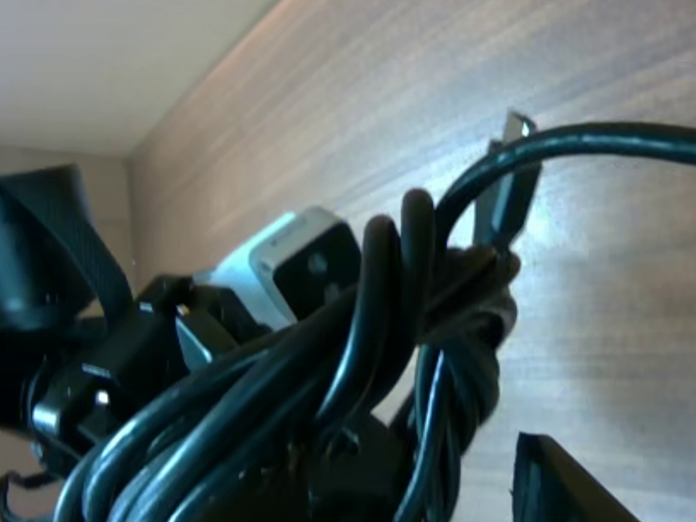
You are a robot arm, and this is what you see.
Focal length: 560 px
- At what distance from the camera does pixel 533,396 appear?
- 0.352 m
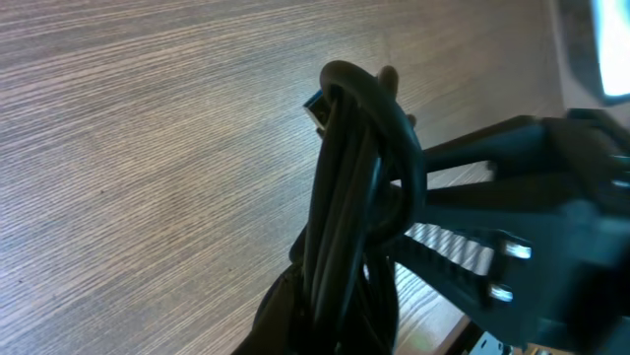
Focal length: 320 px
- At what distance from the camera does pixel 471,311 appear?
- 0.123 m
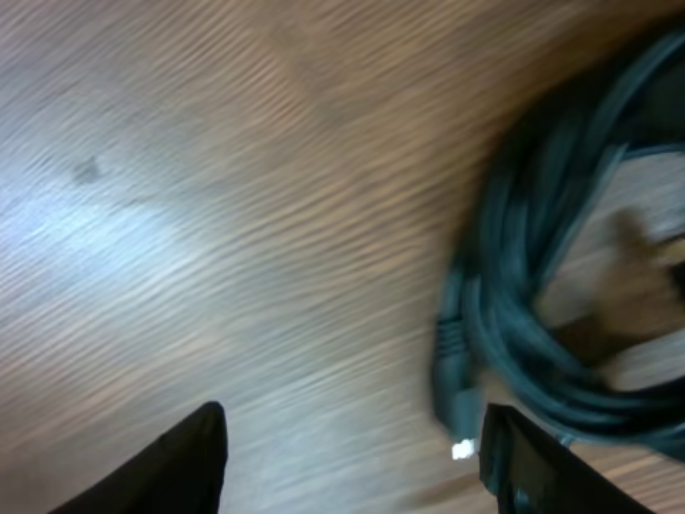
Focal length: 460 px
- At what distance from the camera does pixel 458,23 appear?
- 0.125 m
